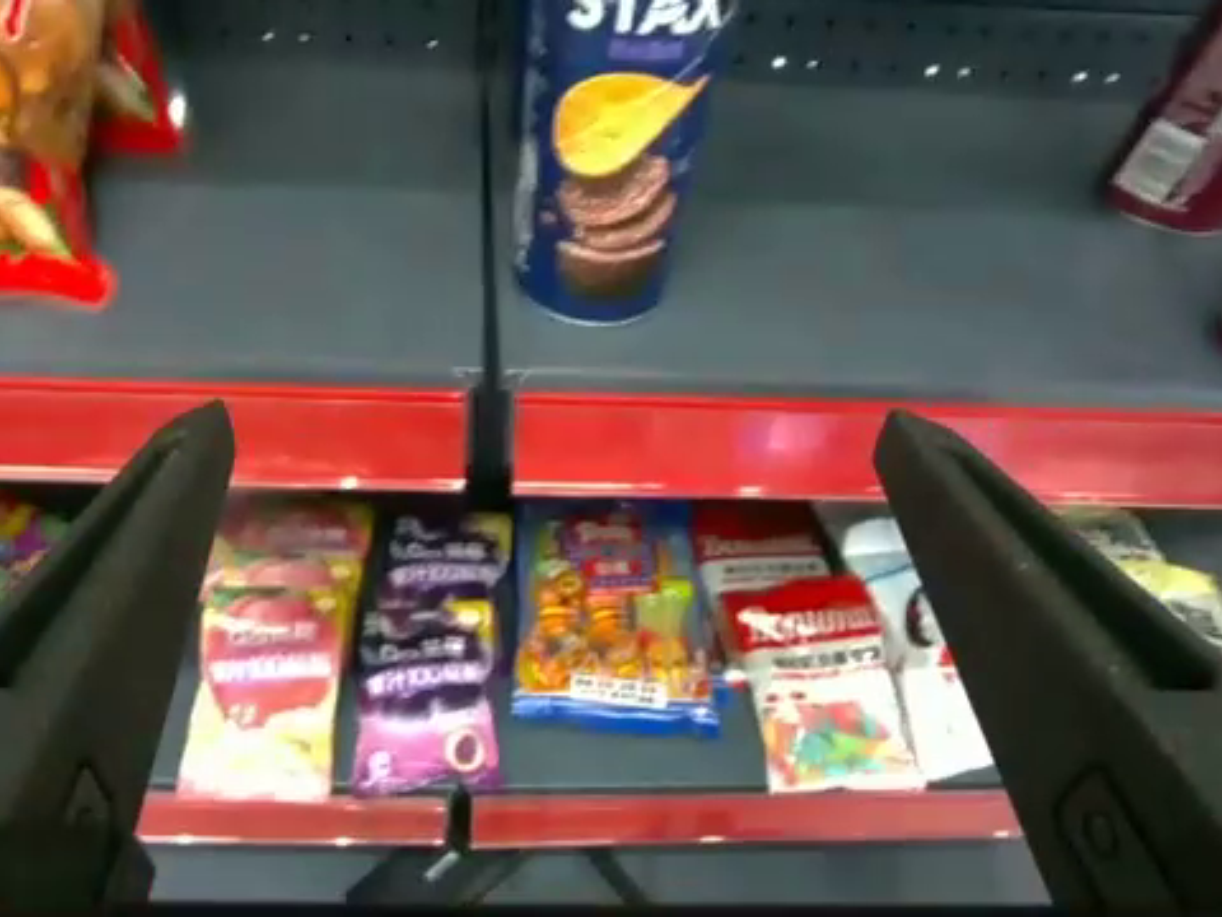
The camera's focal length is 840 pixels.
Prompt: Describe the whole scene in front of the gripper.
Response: Two dark jaws frame a view of grey store shelves with snack products on them. The upper shelf holds a tall blue canister with a crisp pictured on it, along with a partly visible bag on the left and a dark red container on the right. The lower shelf has a row of colourful packets lying flat.

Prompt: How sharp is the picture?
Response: The picture is somewhat blurry, so much of the small print on the packaging is hard to read.

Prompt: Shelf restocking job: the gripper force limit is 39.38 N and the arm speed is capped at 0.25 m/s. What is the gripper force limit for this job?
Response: The gripper force limit is 39.38 N.

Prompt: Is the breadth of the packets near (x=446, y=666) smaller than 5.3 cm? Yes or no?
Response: no

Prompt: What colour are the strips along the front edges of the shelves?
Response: Red

